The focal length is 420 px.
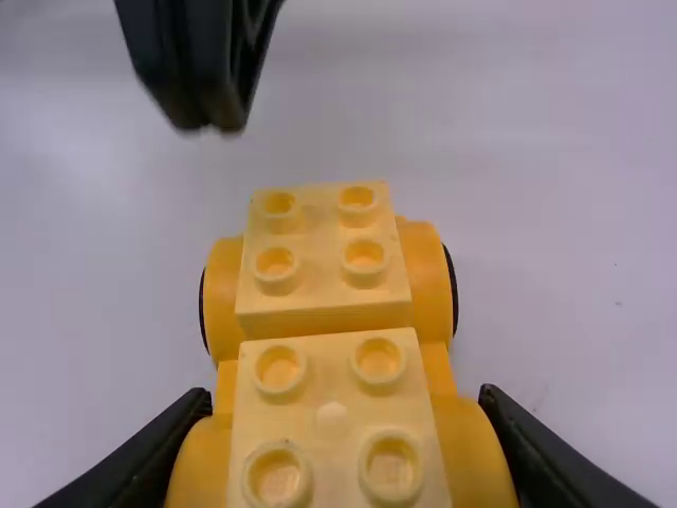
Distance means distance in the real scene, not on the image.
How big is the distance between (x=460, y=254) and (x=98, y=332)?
113mm

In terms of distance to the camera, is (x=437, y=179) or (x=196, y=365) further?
(x=437, y=179)

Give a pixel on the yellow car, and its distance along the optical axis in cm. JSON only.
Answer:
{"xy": [333, 414], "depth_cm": 6.4}

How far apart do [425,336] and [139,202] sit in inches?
4.84

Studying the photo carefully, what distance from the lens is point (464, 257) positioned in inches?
5.25

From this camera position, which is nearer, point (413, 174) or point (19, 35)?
point (413, 174)

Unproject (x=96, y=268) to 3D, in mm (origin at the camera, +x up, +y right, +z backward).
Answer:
(-3, -81, -137)

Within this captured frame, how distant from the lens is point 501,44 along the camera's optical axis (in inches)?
8.87

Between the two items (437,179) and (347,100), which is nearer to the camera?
(437,179)

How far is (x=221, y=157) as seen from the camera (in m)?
0.172

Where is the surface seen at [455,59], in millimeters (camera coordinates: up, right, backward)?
(105, 61, -216)

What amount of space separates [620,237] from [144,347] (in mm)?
153

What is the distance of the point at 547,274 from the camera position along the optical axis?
0.128 metres

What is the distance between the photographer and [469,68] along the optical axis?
210 millimetres

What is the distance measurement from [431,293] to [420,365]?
0.023 meters

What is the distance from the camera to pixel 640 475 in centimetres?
9.2

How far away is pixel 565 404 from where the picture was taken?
0.103m

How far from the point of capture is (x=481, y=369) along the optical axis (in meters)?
0.109
